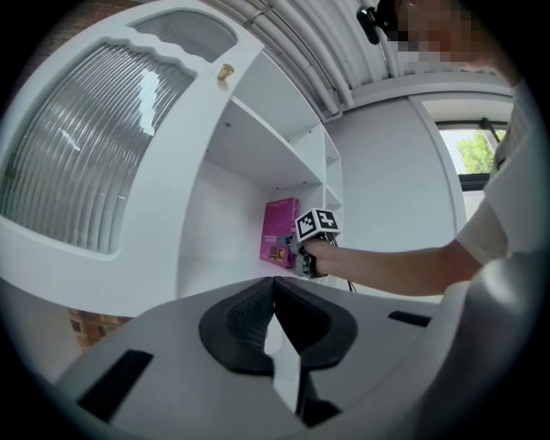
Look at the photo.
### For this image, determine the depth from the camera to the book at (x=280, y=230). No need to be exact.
46 cm

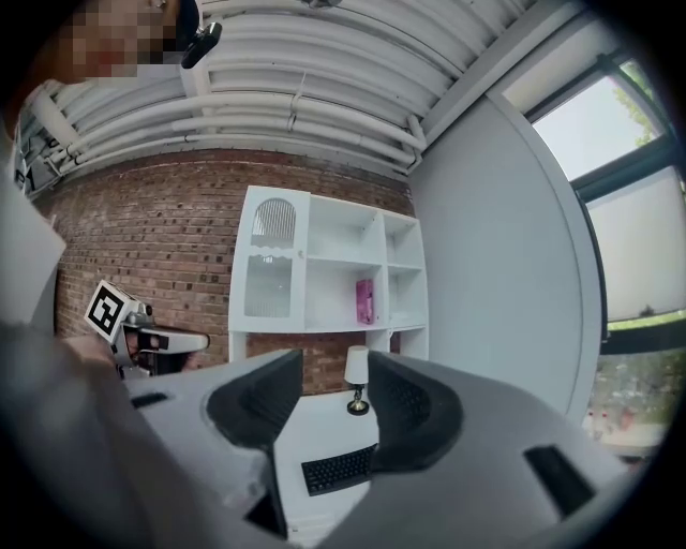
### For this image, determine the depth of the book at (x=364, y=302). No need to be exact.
85 cm

